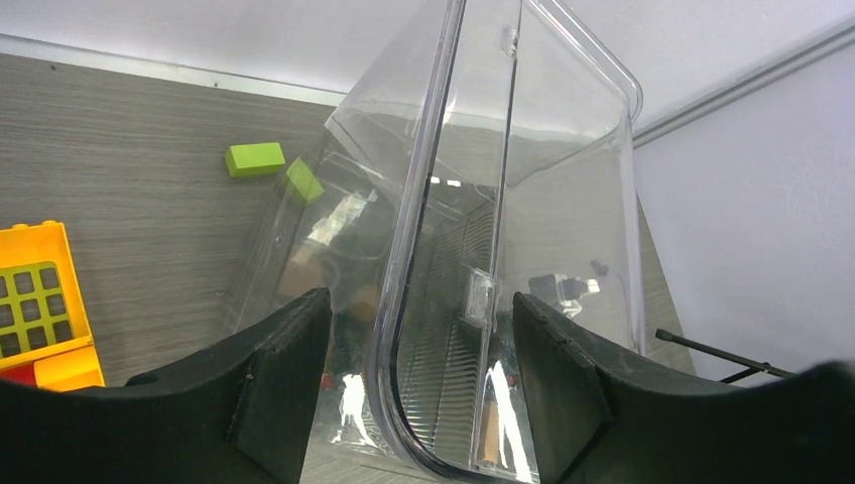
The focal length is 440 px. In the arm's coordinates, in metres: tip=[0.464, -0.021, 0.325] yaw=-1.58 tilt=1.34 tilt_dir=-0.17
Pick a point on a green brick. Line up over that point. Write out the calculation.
Green brick: at (253, 160)
Going straight down, the gripper lands at: (419, 296)
Gap right in the picture ≈ -0.018 m
Gap up in the picture ≈ 0.209 m
Picture right, in the arm's axes = (cos(yaw), sin(yaw)) = (cos(-1.58), sin(-1.58)) = (-0.009, -1.000)
Picture up, in the arm's axes = (-sin(yaw), cos(yaw)) = (1.000, -0.009)
Move = gap right × picture right + gap up × picture up = -0.018 × (-0.009, -1.000) + 0.209 × (1.000, -0.009) = (0.209, 0.016) m
Target = tip + move = (0.464, -0.021) + (0.209, 0.016) = (0.673, -0.005) m
Distance to move = √(0.209² + 0.016²) = 0.210 m
Already lined up (within 0.02 m)? 0.210 ≥ 0.02, so no
